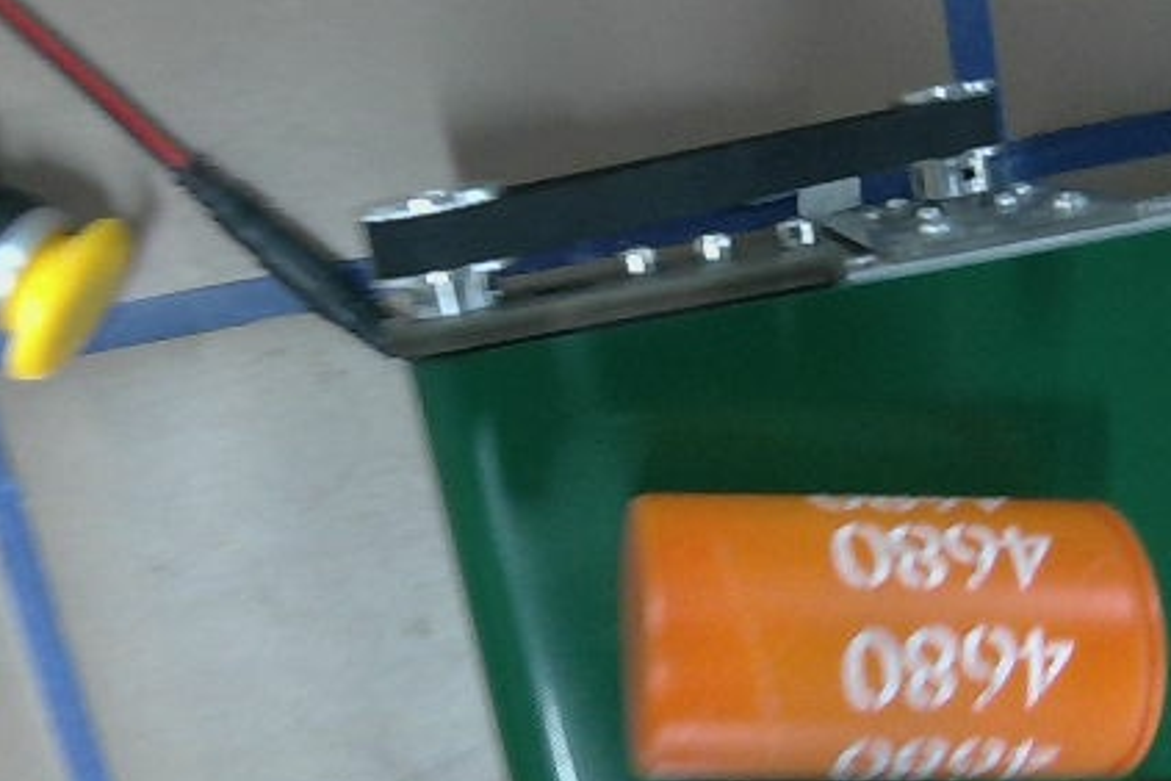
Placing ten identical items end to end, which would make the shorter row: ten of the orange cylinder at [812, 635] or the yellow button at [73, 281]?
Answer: the yellow button
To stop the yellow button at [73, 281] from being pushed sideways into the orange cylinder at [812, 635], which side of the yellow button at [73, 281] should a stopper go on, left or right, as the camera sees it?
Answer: right
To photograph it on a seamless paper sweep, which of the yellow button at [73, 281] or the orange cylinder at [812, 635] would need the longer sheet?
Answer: the orange cylinder
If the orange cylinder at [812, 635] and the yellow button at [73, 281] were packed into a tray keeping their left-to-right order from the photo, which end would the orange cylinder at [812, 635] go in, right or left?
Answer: right
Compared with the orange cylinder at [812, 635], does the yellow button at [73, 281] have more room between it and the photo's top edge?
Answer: no
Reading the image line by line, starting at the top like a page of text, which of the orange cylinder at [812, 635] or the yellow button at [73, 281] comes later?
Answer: the orange cylinder
